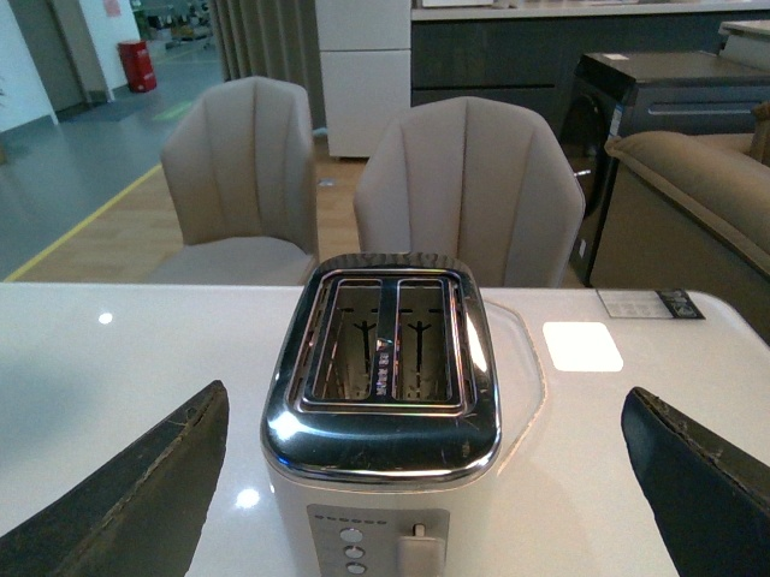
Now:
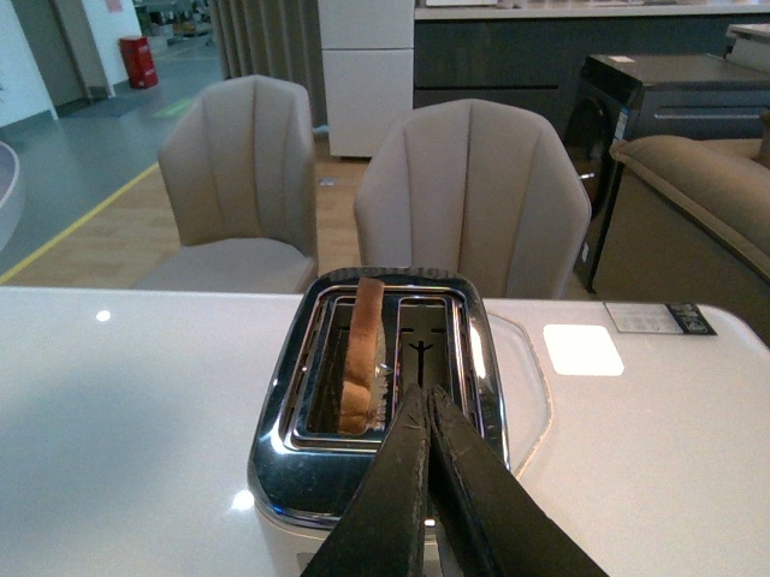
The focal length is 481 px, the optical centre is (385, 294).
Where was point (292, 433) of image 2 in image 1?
[301, 399]
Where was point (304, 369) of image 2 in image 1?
[311, 344]
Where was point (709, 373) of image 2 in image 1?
[697, 355]
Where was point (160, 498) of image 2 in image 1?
hidden
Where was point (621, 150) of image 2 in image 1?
[616, 146]
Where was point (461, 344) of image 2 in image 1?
[457, 321]
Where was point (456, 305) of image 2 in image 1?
[452, 286]
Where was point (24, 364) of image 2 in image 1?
[39, 355]
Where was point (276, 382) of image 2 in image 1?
[284, 355]
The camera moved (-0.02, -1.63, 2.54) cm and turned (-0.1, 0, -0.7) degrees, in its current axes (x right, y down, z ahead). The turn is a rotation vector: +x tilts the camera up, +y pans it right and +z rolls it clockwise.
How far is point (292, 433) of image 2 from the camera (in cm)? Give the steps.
Match in image 1: (301, 399)
Lens distortion: small
Without the rotation = (301, 399) rotated by (0.1, 0, 0.7) degrees = (300, 397)
Parallax in y = 397 − 433 = -36 px
Pixels from centre = 397 − 294 = 103 px
Depth = (focal length × move down − pixels from centre × move ahead) / parallax = (481 × (-1.63) − 103 × 2.54) / (-36) = (-784.03 − 261.62) / (-36) = -1045.65 / (-36) = 29.0 cm
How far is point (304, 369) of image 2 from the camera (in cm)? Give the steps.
Match in image 1: (311, 344)
Lens distortion: small
Without the rotation = (311, 344) rotated by (0.1, 0, 0.7) degrees = (310, 342)
Parallax in y = 342 − 369 = -27 px
Pixels from centre = 342 − 294 = 48 px
Depth = (focal length × move down − pixels from centre × move ahead) / parallax = (481 × (-1.63) − 48 × 2.54) / (-27) = (-784.03 − 121.92) / (-27) = -905.95 / (-27) = 33.6 cm
